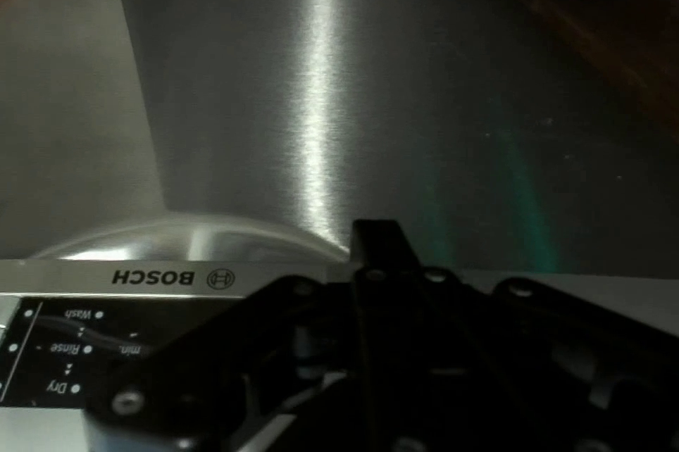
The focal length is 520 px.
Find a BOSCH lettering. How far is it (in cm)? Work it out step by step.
Position in the image: (133, 277)
Edges: (113, 276), (194, 278)
Apparent size = √((194 - 113)² + (278 - 276)²) = 81 px
Physical size ≈ 3.4 cm
Depth = focal length · physical size / apparent size = 520 · 3.4 / 81 = 21.8 cm
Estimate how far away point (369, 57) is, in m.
0.451
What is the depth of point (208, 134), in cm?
34.5
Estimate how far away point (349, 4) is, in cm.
57.5
